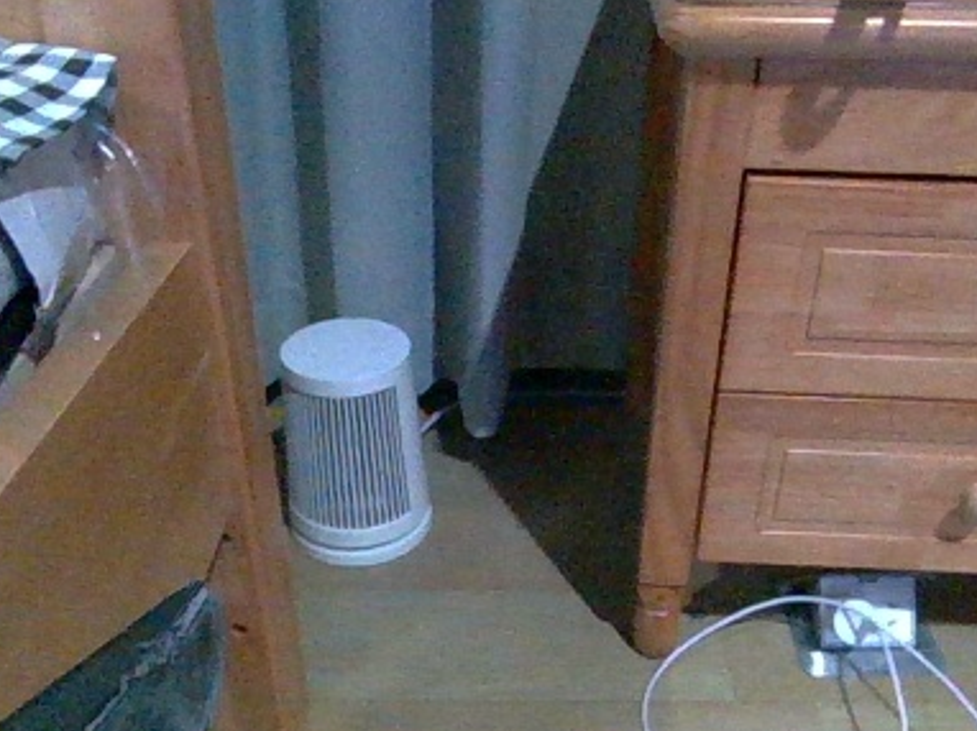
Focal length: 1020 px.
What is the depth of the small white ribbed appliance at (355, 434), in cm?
95.1
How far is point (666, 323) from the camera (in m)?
0.66
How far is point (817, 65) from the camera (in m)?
0.57
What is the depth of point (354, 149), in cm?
93.3
